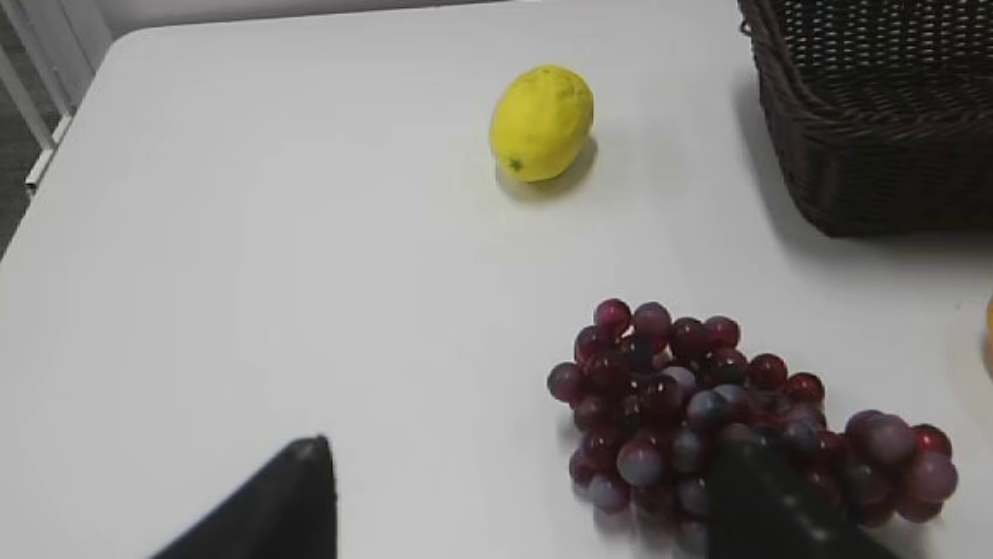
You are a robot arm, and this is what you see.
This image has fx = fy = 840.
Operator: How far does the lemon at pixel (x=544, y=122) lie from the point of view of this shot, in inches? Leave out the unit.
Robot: 18.1
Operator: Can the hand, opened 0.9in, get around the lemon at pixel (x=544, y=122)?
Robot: no
